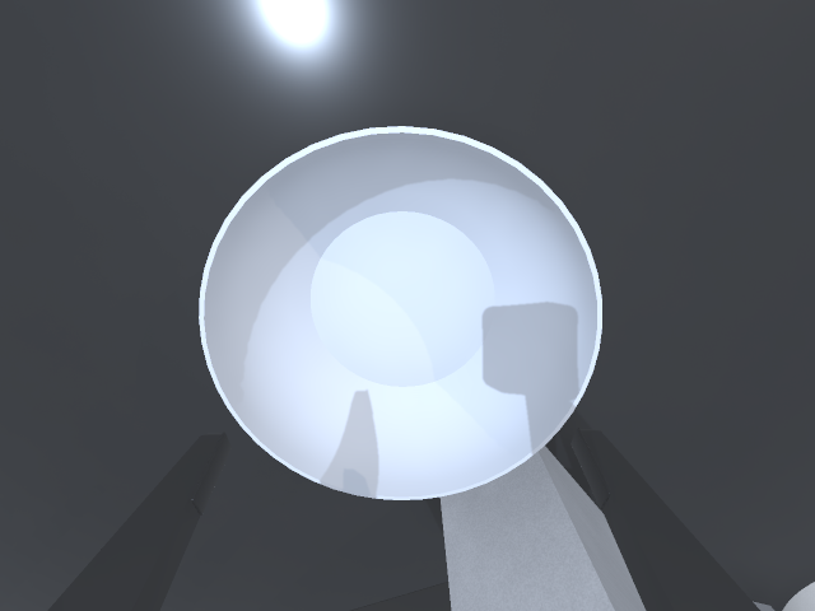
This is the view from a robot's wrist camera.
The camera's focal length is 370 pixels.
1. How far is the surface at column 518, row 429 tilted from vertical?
15 degrees
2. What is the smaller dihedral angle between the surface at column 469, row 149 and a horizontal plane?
81 degrees
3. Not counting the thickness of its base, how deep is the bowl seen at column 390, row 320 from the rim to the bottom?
4.9 cm
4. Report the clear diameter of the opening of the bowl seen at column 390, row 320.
15.4 cm
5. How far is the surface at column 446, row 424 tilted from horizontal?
52 degrees
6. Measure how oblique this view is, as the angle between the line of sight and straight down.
19 degrees
